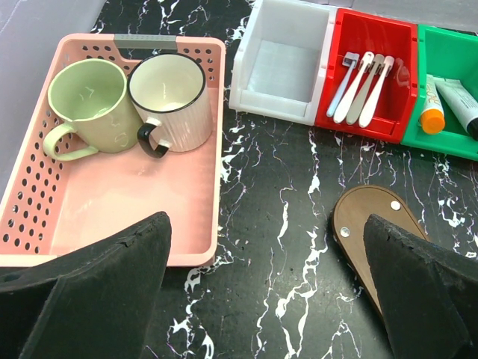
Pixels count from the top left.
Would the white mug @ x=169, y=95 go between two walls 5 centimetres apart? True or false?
false
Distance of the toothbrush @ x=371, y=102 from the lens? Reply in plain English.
Roughly 43.8 centimetres.
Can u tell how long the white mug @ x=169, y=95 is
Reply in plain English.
About 11.7 centimetres.
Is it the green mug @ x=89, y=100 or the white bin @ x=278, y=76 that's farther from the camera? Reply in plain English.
The white bin is the farther one.
